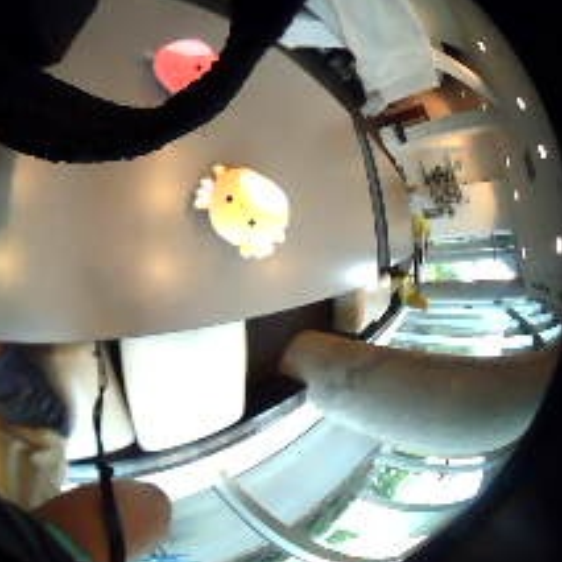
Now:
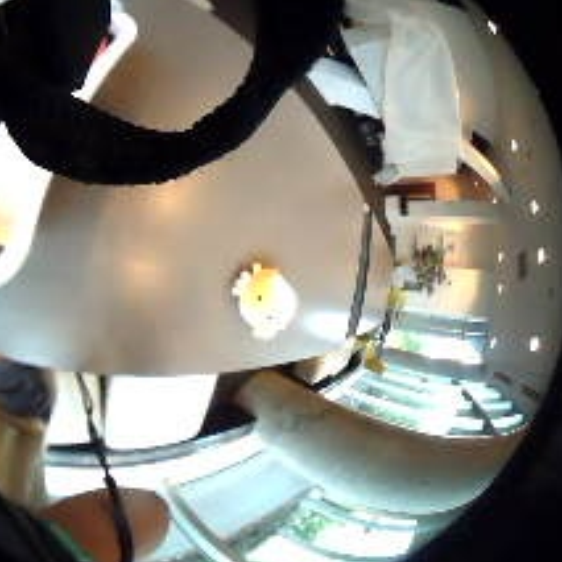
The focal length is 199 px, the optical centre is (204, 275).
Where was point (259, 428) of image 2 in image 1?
[312, 394]
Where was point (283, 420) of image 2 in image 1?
[335, 379]
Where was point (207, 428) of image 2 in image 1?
[253, 407]
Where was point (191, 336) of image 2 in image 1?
[154, 266]
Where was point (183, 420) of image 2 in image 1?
[218, 401]
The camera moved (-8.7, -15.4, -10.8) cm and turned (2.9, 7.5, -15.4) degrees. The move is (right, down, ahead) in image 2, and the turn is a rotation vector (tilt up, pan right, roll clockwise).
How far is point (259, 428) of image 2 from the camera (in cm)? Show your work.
Match in image 1: (312, 394)
Lens distortion: too large to triangulate
Depth ≈ 113.4 cm
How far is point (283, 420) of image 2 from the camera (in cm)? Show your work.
Match in image 1: (335, 379)
Lens distortion: too large to triangulate
Depth ≈ 105.5 cm
